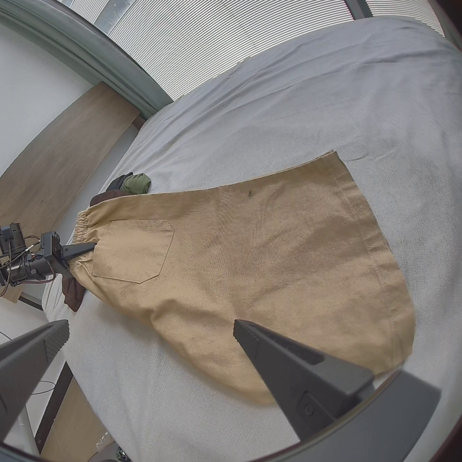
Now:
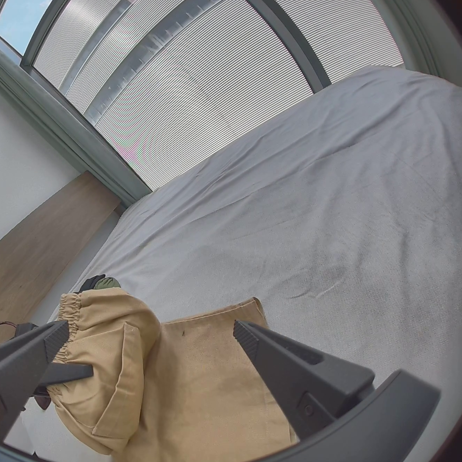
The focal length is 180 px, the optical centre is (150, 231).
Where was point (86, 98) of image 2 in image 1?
[94, 9]
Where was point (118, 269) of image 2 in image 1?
[147, 167]
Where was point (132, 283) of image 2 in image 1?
[165, 174]
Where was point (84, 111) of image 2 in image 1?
[94, 20]
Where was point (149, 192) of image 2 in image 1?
[171, 102]
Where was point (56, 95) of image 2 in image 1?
[61, 7]
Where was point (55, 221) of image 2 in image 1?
[72, 134]
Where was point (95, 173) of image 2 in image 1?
[111, 83]
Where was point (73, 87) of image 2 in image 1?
out of view
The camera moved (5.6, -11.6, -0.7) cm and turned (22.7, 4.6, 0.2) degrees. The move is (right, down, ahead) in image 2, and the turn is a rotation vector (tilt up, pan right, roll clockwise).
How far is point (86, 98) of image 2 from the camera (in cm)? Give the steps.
In image 1: (94, 9)
Lens distortion: too large to triangulate
Estimated depth ≈ 115.2 cm
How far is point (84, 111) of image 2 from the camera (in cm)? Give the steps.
In image 1: (94, 20)
Lens distortion: too large to triangulate
Estimated depth ≈ 122.2 cm
